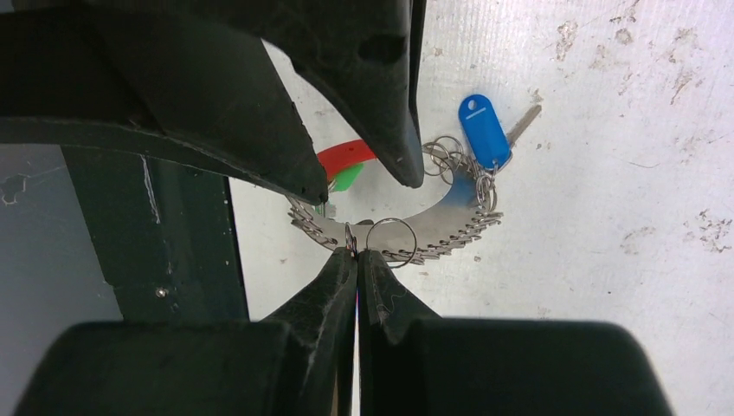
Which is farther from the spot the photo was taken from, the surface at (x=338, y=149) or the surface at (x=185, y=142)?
The surface at (x=338, y=149) sits farther back.
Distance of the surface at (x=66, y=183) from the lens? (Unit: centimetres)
It's about 31.0 cm away.
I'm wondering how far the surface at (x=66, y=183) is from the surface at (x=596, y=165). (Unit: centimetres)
Close to 40.9 cm.
